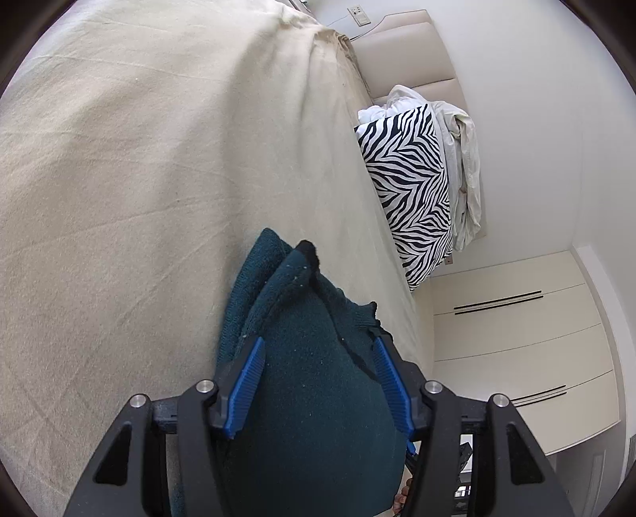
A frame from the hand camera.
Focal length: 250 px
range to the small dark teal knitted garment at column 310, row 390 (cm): 16.3
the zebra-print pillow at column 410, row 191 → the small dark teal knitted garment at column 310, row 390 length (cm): 63.7
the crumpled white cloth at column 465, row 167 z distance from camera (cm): 72.4
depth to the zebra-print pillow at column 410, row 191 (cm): 64.0
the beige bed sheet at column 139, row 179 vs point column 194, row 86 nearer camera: beige bed sheet at column 139, row 179
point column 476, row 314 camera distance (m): 1.970
